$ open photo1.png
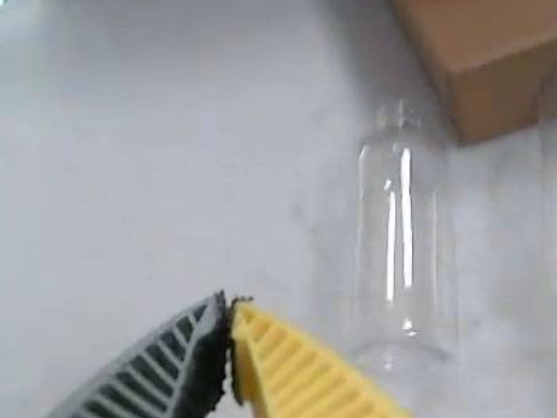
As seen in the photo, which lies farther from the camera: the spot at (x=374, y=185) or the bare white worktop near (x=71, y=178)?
That's the bare white worktop near (x=71, y=178).
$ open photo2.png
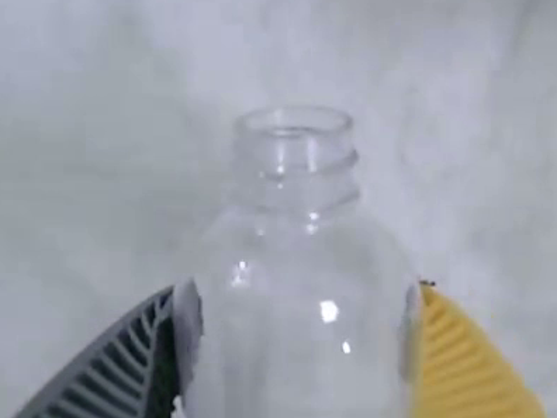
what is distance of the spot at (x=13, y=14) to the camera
Around 0.15 meters.
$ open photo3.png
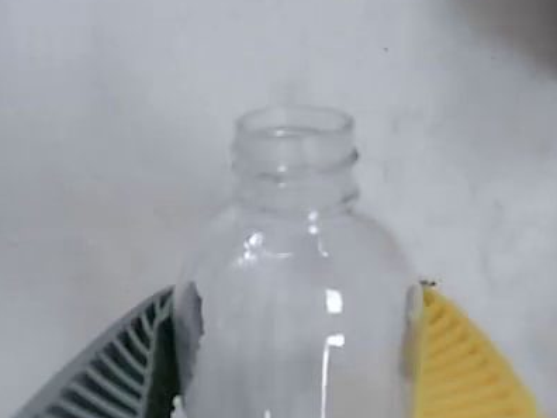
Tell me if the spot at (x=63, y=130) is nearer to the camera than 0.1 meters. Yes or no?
no
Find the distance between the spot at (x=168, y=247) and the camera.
Estimated at 0.19 meters.
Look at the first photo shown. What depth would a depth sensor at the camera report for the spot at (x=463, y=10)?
About 0.35 meters from the camera.
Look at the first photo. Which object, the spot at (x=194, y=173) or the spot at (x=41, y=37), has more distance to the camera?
The farther one is the spot at (x=41, y=37).
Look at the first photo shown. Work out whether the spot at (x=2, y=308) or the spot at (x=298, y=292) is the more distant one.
The spot at (x=2, y=308) sits farther back.
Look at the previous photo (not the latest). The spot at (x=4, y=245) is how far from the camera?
0.17 meters.
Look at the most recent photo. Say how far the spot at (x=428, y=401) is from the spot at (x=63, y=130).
Somewhere around 0.14 meters.
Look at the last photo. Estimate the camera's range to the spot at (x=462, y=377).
The camera is 0.10 meters from the spot at (x=462, y=377).
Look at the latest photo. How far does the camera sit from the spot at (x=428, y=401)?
It's roughly 0.10 meters from the lens.
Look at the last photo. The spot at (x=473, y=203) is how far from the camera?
Approximately 0.18 meters.
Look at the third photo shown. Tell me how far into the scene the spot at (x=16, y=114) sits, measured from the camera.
About 0.20 meters.
